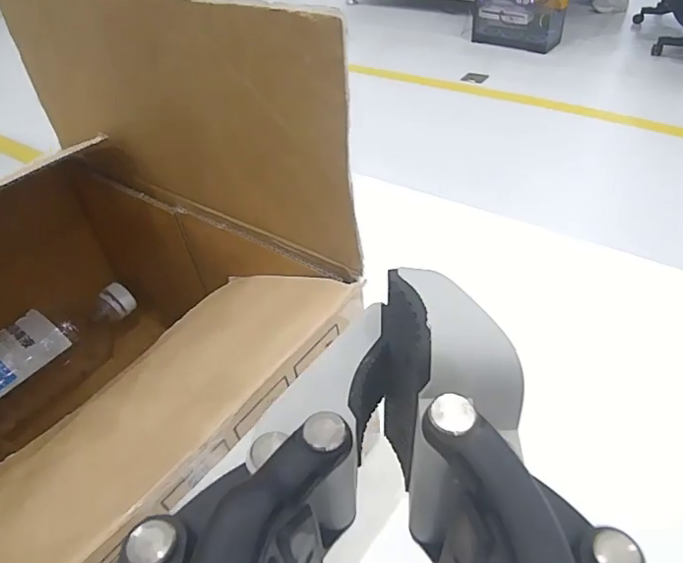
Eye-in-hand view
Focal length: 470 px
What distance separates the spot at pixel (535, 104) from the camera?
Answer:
202 cm.
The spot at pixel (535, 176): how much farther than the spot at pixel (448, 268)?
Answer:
115 cm.
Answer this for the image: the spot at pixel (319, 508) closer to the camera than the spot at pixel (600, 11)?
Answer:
Yes.
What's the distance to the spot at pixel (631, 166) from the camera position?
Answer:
161 cm.
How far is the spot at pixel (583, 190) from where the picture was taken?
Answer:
154 cm.
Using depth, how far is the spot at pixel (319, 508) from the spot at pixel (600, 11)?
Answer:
369 cm.
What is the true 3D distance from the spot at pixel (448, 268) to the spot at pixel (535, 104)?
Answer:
187 cm.
